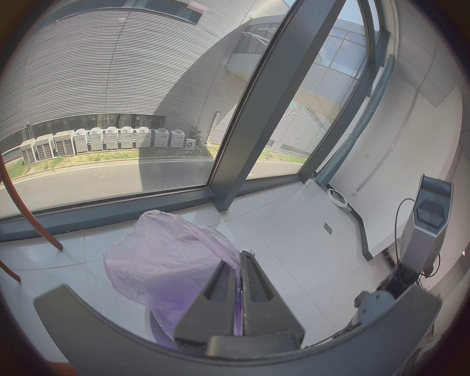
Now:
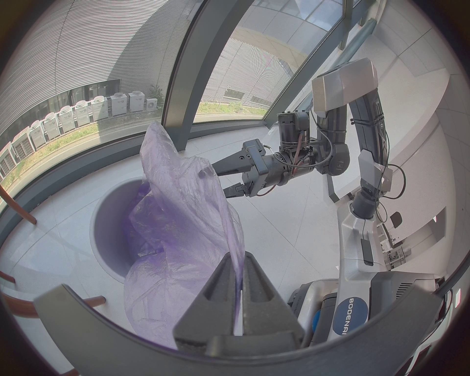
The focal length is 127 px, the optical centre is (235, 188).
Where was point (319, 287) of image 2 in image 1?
out of view
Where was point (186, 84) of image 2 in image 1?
[241, 152]
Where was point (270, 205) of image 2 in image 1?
[306, 274]
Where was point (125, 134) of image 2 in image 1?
[172, 187]
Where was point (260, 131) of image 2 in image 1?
[295, 187]
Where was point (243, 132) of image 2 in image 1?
[281, 189]
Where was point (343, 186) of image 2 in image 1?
[378, 243]
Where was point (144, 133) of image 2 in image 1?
[190, 188]
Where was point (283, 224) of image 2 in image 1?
[317, 294]
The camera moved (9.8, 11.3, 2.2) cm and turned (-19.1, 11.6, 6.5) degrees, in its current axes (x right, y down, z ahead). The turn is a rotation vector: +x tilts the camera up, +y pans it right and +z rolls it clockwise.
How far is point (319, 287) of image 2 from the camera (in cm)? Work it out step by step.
In image 1: out of view, so can't triangulate
Estimated depth ≈ 32.6 cm
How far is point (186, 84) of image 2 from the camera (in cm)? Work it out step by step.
In image 1: (241, 152)
Lens distortion: too large to triangulate
Estimated depth ≈ 40.1 cm
